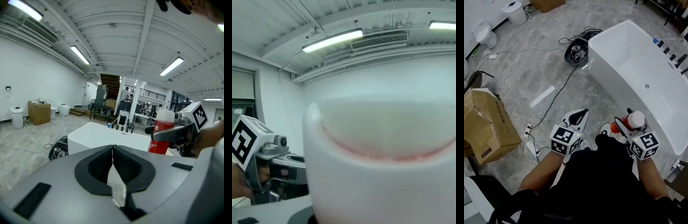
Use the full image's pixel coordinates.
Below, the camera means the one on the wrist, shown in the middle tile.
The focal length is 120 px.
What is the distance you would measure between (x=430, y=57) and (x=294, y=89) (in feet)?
12.95

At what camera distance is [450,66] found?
96.48 inches

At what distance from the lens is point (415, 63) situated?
9.258ft

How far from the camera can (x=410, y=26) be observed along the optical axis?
6.602 ft

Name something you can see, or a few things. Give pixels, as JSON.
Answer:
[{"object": "wide white cap", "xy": [392, 179]}]

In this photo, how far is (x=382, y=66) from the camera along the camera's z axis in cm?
314.1

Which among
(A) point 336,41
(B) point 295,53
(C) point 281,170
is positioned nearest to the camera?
(C) point 281,170

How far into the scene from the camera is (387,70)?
10.130 ft

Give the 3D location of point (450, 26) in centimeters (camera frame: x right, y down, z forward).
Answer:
(179.9, -175.3, 145.2)

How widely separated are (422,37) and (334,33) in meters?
2.22

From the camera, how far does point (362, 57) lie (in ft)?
9.38

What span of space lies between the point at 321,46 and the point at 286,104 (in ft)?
5.56

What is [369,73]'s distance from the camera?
3.26 metres

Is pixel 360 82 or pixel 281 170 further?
pixel 360 82

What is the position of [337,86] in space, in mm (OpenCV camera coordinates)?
(-195, -726, 3578)

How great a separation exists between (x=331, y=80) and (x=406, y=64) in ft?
7.19

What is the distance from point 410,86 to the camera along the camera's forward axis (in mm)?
2863

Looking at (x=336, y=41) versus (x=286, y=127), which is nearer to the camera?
(x=336, y=41)
